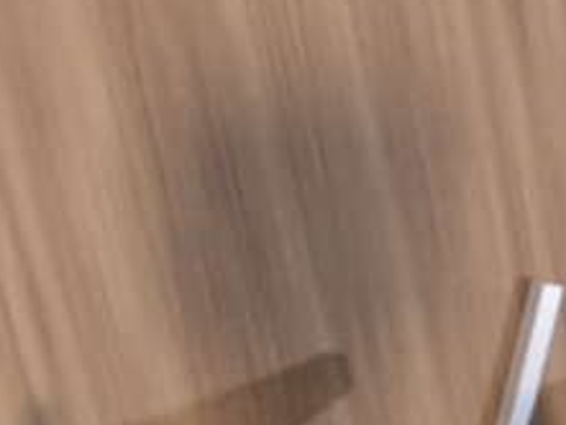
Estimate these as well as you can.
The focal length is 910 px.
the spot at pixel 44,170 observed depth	14.2 cm.
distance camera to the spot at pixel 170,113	14.3 cm.
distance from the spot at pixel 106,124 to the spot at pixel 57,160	0.9 cm.
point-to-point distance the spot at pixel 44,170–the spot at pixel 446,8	6.7 cm.
